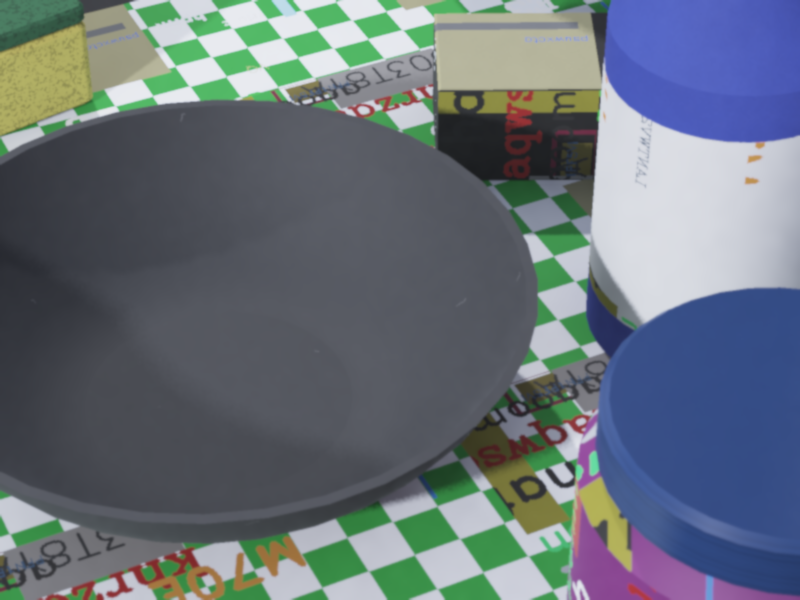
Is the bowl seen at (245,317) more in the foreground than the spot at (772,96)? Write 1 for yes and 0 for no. 0
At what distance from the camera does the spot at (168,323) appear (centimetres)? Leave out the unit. 60.0
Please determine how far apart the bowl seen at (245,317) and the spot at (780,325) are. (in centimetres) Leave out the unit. 19.7
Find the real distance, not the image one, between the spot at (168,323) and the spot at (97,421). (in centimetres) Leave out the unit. 4.2
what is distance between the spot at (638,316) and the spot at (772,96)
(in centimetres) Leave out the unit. 8.1
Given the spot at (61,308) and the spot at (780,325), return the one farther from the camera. spot at (61,308)
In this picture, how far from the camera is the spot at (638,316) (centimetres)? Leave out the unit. 57.8
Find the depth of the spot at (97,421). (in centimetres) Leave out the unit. 57.0
